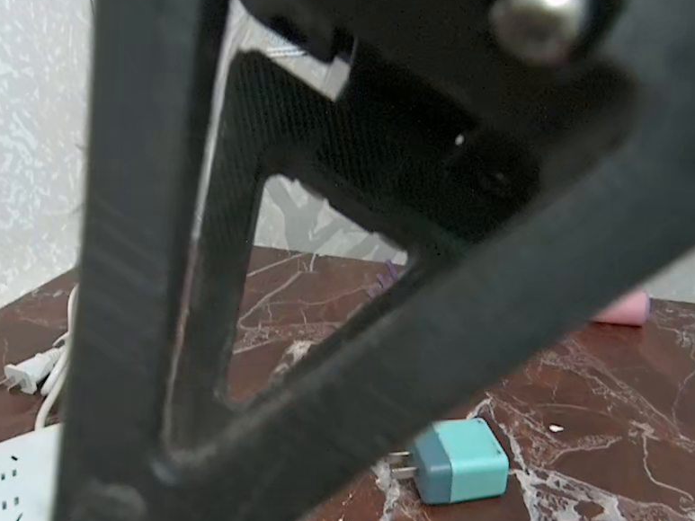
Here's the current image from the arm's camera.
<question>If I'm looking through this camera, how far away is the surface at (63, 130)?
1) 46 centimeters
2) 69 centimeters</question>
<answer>2</answer>
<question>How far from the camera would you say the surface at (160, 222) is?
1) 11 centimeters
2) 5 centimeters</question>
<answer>2</answer>
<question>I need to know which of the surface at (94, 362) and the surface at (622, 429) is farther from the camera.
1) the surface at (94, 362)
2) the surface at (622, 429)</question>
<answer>2</answer>
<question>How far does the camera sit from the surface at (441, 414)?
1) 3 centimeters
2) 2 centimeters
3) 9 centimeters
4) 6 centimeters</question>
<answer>4</answer>
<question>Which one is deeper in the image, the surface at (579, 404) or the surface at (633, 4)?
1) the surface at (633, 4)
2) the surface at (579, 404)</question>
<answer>2</answer>
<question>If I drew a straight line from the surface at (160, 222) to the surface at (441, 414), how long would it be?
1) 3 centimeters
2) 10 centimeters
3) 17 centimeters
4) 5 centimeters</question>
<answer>1</answer>
